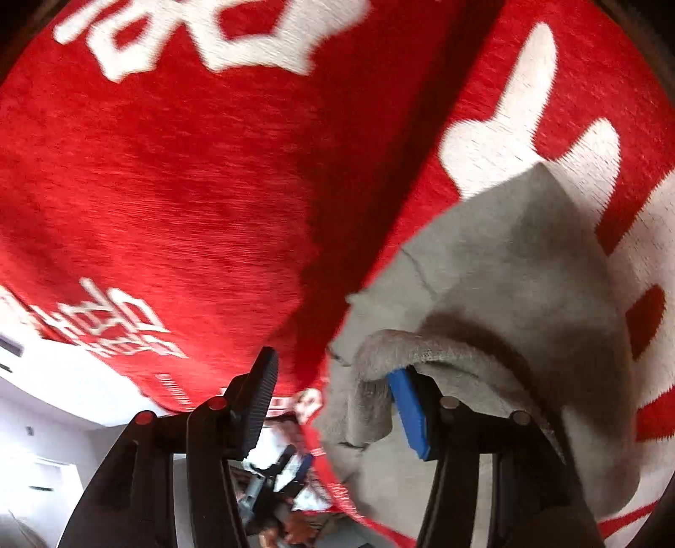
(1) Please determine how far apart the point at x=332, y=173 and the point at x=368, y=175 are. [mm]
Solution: About 24 mm, straight-line.
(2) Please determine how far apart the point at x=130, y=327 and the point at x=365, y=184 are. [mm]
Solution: About 368 mm, straight-line.
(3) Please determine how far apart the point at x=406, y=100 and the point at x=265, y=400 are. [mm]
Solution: About 157 mm, straight-line.
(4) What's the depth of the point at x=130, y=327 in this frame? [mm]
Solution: The camera is 295 mm from the point at x=130, y=327.
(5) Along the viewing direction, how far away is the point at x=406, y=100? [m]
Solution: The point at x=406, y=100 sits about 0.107 m away.
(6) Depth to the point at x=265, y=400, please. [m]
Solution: It's roughly 0.093 m from the lens.
